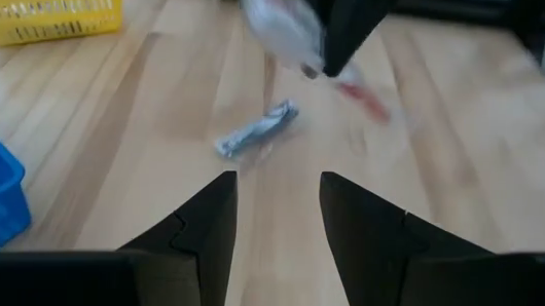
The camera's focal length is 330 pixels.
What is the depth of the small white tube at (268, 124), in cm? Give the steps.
Real span: about 8.0 cm
Endpoints: (218, 154), (296, 108)
Span in pixels = sqrt((296 - 218)^2 + (154 - 108)^2) = 91 px
Depth = focal length * real span / span in pixels = 330 * 8.0 / 91 = 29.0 cm
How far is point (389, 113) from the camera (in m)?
0.322
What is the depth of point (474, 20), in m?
0.458
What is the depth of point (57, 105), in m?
0.290
